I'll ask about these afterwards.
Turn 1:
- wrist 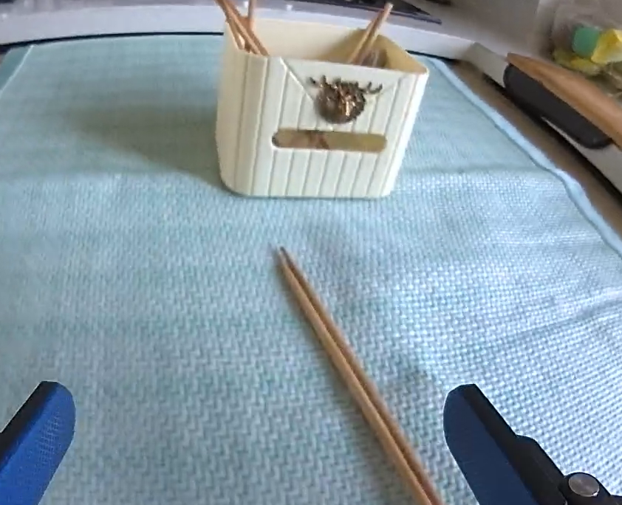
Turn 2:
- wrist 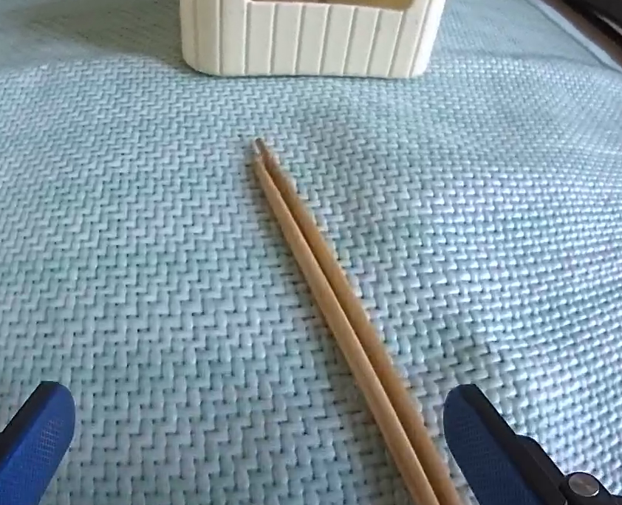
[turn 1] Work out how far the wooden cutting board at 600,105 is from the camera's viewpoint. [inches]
24.6
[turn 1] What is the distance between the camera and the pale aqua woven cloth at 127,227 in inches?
13.0
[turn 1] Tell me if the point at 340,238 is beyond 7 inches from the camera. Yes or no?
yes
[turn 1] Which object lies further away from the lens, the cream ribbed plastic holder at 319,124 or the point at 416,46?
point at 416,46
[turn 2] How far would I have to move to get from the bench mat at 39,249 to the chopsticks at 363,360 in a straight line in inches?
5.3
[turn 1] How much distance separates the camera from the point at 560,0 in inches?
34.2
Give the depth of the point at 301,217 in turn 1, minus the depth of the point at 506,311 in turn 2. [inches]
8.1
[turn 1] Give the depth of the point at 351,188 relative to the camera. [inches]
15.7
